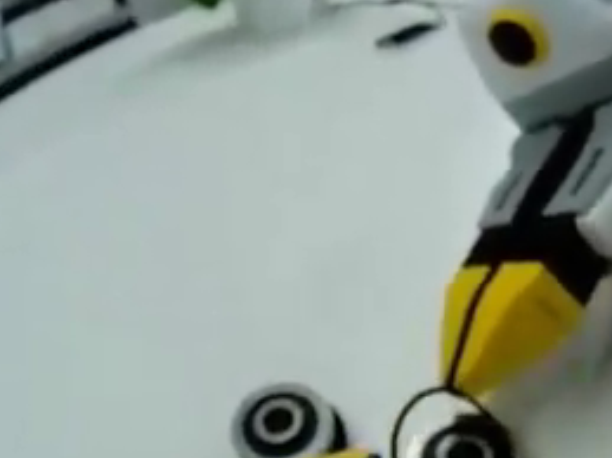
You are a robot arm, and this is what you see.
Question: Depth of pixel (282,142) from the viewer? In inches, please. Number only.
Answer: 16.8

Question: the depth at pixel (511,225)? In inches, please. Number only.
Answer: 7.1

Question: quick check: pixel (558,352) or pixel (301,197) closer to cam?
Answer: pixel (558,352)

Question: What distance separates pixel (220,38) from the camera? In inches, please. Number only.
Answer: 33.4

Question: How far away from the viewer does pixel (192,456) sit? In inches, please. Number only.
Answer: 7.9

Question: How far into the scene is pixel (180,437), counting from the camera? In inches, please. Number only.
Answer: 8.2

